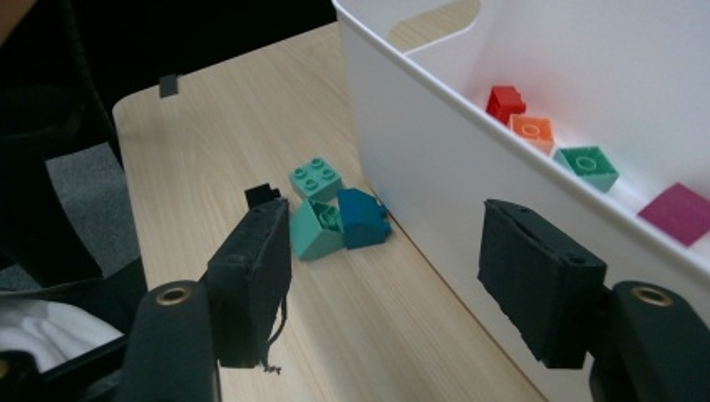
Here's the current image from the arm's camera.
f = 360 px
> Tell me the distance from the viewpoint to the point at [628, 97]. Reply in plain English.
The camera is 248 millimetres from the point at [628, 97].
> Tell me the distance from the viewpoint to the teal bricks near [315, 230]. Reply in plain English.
The camera is 245 millimetres from the teal bricks near [315, 230].
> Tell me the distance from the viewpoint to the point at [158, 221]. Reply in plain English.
The camera is 299 millimetres from the point at [158, 221].
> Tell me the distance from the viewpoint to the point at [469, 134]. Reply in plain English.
The camera is 133 millimetres from the point at [469, 134].
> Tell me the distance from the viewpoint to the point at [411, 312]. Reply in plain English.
The camera is 233 millimetres from the point at [411, 312].
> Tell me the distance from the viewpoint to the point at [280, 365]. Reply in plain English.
The camera is 219 millimetres from the point at [280, 365].
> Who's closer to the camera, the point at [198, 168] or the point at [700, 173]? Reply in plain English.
The point at [700, 173] is the nearer one.
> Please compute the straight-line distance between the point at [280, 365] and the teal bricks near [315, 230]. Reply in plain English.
~86 millimetres
